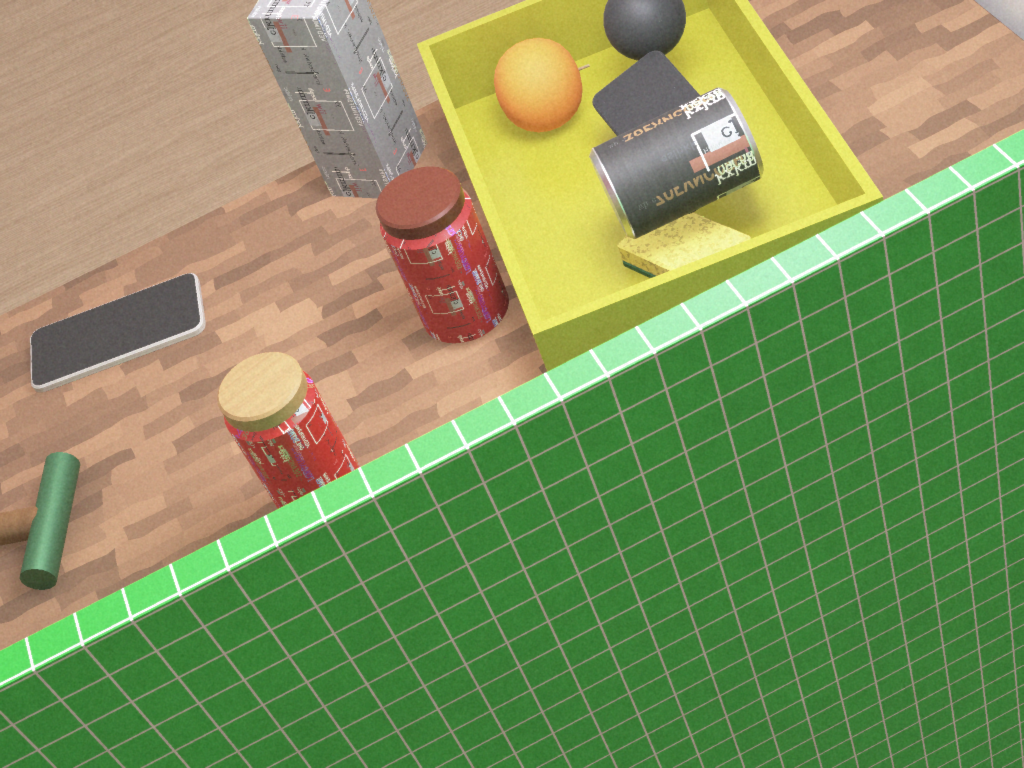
Operator: The jar at column 283, row 427 is how far from the camera? Use inches.
Robot: 42.4 inches
Operator: Depth estimate for the can at column 677, row 162, please. Use inches.
Robot: 45.9 inches
Operator: From where this photo was taken, how far away is the hammer at column 44, row 522? Use inches.
Robot: 47.9 inches
Operator: How far off is pixel column 259, row 415 from whoever took this picture? Use inches.
Robot: 42.0 inches
